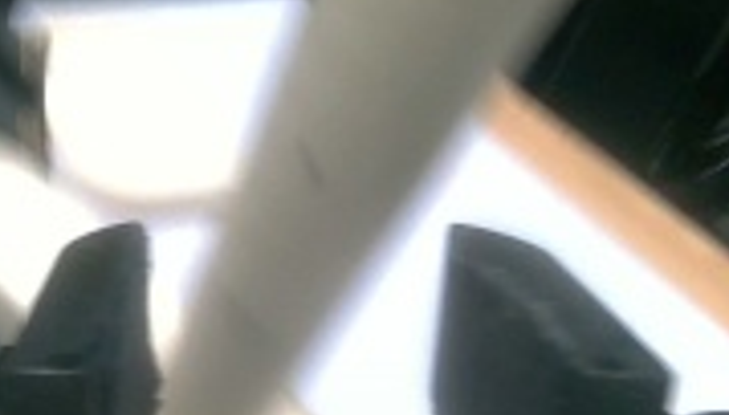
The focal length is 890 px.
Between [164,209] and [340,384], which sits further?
[164,209]

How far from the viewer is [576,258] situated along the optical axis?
503 millimetres

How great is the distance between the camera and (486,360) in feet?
0.297

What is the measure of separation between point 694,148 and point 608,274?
1.611 m

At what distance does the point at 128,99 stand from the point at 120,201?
0.108 metres

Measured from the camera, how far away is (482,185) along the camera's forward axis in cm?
54.3

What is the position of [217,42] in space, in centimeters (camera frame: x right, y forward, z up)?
(-10.3, 61.5, 11.4)

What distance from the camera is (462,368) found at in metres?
0.095

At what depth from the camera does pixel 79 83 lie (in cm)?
52.0

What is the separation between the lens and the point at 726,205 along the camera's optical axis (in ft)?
6.408

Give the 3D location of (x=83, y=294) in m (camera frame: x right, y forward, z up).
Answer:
(-0.027, 0.081, -0.008)

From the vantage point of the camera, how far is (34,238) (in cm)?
15.7

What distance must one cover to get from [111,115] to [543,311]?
45.1 cm

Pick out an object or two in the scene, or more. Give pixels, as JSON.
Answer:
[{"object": "handle", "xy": [425, 30]}]

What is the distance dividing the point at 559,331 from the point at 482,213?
17.25 inches

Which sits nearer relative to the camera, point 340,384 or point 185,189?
point 340,384

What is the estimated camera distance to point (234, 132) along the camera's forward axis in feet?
1.705

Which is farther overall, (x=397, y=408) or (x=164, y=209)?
(x=164, y=209)
